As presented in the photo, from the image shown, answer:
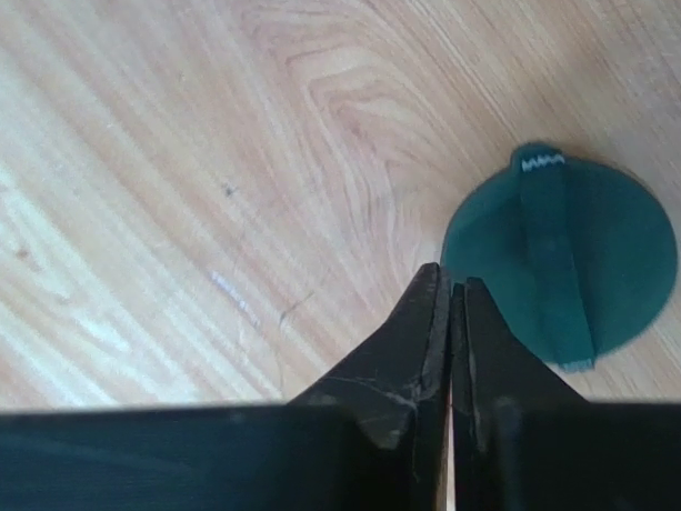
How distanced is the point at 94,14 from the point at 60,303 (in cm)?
7.7

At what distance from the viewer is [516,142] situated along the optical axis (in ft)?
0.484

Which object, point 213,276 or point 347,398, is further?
point 213,276

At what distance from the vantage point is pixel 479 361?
0.306ft

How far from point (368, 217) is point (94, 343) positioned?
0.278ft

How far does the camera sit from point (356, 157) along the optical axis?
158 millimetres

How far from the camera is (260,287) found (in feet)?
0.594

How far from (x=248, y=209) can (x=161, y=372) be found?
0.189 ft

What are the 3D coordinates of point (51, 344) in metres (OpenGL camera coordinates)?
(-0.075, -0.023, -0.205)

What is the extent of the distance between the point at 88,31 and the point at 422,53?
0.233 feet

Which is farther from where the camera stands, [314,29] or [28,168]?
[28,168]

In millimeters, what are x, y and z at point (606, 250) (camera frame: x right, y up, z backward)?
(58, 1, -150)

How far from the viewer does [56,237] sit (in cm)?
18.7

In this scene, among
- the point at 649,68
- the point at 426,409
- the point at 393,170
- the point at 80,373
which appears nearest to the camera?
the point at 426,409

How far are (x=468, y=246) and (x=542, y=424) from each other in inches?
4.93

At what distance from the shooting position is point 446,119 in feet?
0.488

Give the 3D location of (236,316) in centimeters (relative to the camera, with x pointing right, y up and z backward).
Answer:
(-2.5, -1.5, -18.7)

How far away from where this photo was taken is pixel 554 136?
0.145m

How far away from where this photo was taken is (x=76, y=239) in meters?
0.186

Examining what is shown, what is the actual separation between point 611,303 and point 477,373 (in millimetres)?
78

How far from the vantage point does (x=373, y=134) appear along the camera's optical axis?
154mm

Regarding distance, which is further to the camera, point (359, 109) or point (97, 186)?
point (97, 186)

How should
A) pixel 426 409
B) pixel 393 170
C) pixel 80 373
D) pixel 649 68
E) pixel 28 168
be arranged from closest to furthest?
pixel 426 409 → pixel 649 68 → pixel 393 170 → pixel 28 168 → pixel 80 373
